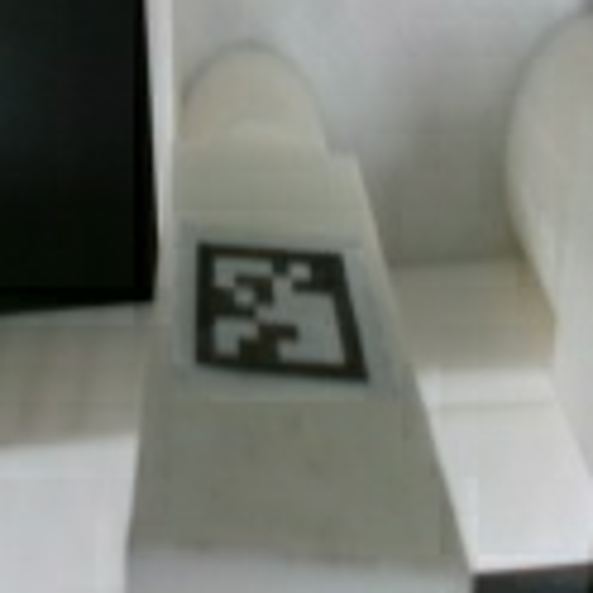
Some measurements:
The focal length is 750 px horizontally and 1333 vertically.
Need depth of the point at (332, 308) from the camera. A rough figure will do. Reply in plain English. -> 10 cm or so.
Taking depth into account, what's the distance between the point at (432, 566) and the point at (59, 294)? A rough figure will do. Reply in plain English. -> I get 11 cm.
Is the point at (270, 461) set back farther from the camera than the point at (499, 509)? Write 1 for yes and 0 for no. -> 0
